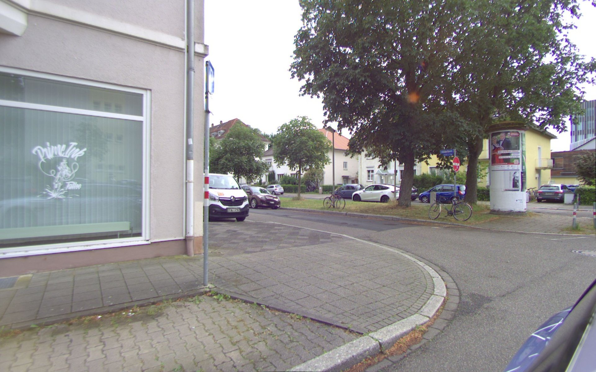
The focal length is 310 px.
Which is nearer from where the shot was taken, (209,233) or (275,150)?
(209,233)

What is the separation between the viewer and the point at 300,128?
24763 millimetres

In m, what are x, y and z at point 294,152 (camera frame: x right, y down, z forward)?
(0.03, -2.28, 23.86)

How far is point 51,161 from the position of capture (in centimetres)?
505

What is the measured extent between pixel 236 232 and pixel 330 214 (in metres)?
8.19

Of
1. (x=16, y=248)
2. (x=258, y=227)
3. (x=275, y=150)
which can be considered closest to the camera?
(x=16, y=248)

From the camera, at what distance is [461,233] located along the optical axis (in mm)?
9241

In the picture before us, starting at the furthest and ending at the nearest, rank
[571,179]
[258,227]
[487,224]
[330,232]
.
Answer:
[571,179] > [487,224] > [258,227] > [330,232]

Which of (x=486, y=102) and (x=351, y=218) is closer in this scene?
(x=351, y=218)

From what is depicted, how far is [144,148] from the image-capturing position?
5.55 m

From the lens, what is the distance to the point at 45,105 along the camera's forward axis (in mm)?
4763

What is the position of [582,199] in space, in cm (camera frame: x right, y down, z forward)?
(1912, 110, 2039)

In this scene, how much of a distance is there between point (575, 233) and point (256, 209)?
13680mm

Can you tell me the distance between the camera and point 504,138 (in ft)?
45.4

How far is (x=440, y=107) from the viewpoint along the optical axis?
695 inches

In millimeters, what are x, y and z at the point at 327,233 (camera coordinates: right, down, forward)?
(974, 1434, 9026)

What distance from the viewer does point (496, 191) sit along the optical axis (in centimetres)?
1415

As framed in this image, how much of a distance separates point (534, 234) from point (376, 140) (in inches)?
340

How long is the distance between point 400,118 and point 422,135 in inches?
199

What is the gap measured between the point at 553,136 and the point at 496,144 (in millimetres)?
29533

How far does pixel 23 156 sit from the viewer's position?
16.0 feet

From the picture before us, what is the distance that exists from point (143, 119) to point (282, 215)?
9.68 m

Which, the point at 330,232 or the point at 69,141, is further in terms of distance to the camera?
the point at 330,232
